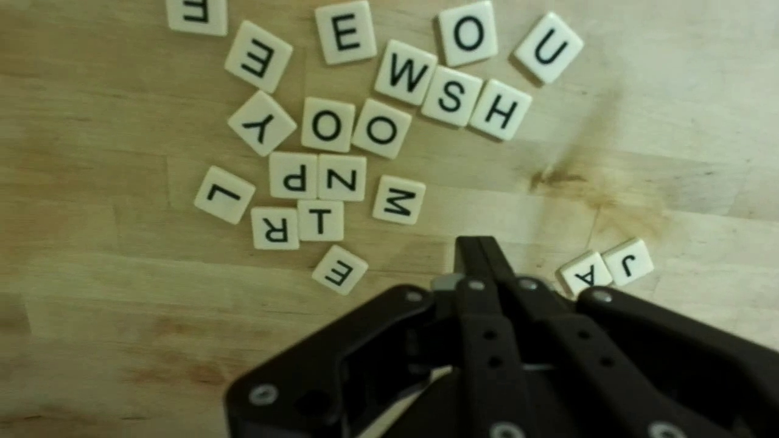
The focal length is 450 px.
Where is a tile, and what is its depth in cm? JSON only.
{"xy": [260, 52], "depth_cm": 15.7}
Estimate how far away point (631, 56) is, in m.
0.170
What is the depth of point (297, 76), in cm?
16.5
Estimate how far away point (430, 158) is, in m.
0.181
